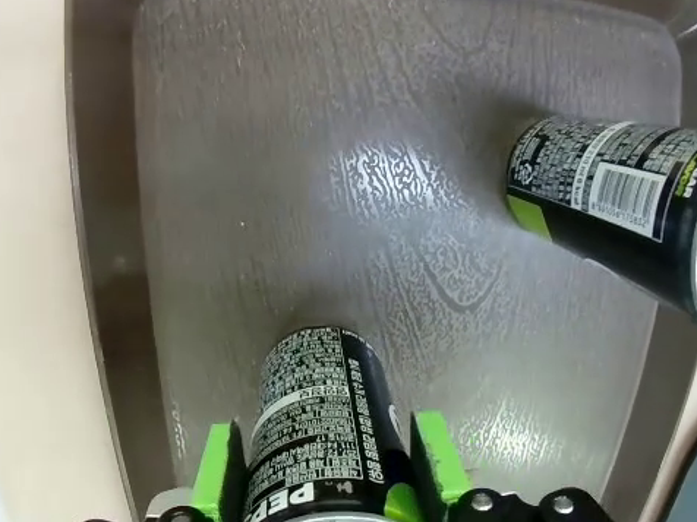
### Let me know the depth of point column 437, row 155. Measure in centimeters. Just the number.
21

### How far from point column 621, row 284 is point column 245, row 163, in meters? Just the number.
0.19

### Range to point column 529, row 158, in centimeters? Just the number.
19

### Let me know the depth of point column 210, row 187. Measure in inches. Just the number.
8

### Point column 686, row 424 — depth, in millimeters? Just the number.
284

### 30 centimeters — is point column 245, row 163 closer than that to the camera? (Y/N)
Y

